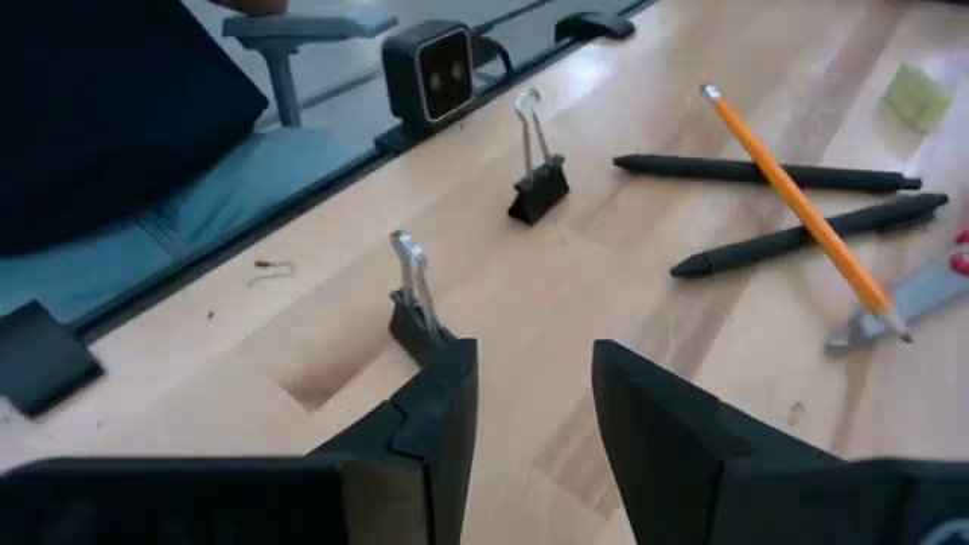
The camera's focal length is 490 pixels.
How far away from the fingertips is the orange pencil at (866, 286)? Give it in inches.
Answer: 5.8 in
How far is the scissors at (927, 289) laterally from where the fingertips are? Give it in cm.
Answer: 16.0 cm right
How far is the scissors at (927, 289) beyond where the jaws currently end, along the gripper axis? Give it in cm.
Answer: 7.9 cm
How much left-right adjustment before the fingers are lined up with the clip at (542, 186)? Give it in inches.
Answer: 0.6 in right
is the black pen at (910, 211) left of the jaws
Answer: nope
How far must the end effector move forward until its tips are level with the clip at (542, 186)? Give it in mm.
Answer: 130 mm
